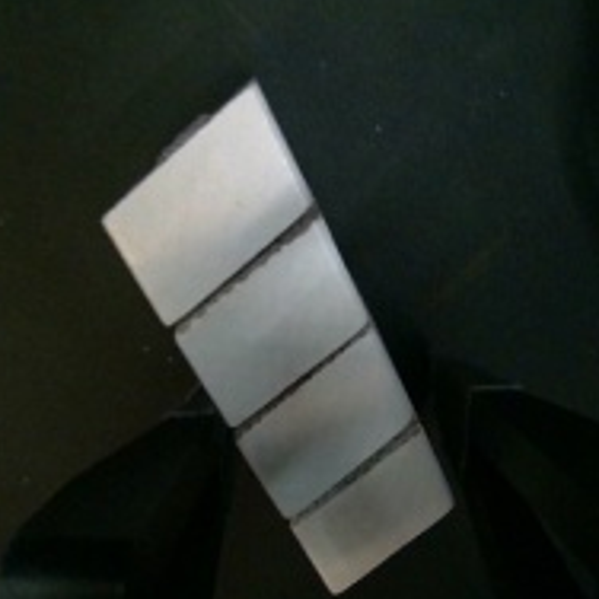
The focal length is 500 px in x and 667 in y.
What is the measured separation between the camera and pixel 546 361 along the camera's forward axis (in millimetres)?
152

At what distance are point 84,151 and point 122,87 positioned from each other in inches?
0.66

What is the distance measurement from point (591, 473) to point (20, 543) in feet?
0.292

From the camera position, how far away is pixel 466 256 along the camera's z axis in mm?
146

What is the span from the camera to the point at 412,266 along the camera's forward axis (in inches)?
5.76

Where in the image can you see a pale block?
(285, 352)

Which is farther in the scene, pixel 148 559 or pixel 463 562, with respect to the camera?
pixel 463 562

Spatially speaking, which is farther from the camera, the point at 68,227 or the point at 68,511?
the point at 68,227

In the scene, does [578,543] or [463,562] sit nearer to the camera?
[578,543]

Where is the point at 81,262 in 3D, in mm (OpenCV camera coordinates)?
(-62, -8, 143)

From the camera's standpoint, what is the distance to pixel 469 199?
0.143 meters

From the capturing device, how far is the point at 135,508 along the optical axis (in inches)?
3.15

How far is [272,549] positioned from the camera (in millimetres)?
159

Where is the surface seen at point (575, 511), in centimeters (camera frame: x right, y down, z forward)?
(4.4, 2.5, 7.7)

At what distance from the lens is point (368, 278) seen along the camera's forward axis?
0.481 feet

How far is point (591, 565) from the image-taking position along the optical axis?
7.3 cm

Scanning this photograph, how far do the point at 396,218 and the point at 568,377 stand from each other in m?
0.067
